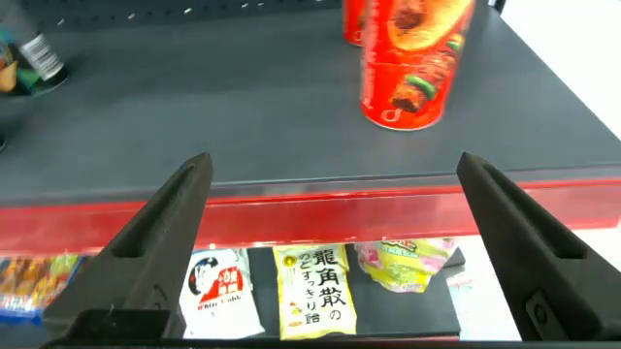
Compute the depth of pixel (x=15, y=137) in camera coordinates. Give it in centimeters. 28.4 centimeters
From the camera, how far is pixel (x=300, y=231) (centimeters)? 25.3 centimeters
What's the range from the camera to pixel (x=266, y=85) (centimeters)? 32.6 centimeters
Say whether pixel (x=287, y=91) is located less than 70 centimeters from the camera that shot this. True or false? true
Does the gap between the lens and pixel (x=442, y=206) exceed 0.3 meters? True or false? false
